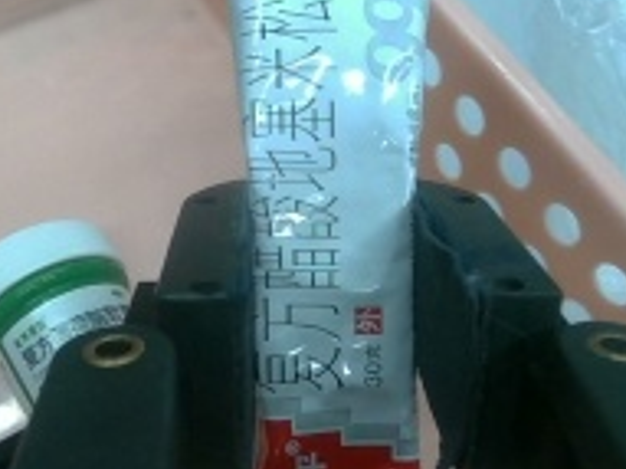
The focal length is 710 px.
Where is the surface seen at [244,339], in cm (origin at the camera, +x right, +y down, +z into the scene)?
(-0.8, 1.2, 8.1)

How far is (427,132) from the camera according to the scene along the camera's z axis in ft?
0.547

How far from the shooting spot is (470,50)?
143mm

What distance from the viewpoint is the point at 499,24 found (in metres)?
0.256

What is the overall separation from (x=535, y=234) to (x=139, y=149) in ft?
0.413

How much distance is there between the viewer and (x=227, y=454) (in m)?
0.083

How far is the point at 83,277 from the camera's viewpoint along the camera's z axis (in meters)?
0.160

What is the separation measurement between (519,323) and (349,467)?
30 mm

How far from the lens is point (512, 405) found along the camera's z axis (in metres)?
0.081

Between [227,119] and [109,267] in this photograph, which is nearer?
[109,267]

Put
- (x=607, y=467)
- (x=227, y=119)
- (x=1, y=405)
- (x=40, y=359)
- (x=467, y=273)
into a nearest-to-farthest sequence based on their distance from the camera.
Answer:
1. (x=607, y=467)
2. (x=467, y=273)
3. (x=40, y=359)
4. (x=1, y=405)
5. (x=227, y=119)

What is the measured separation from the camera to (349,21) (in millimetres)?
95

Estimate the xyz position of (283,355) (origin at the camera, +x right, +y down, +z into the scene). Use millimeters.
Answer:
(-4, 17, 96)

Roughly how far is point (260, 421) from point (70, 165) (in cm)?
14.6

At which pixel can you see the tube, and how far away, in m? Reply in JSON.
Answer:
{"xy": [329, 224], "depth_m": 0.097}

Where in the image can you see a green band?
(44, 296)

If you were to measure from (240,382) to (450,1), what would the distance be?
0.322ft

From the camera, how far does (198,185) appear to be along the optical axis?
21.6 cm

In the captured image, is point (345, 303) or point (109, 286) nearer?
point (345, 303)
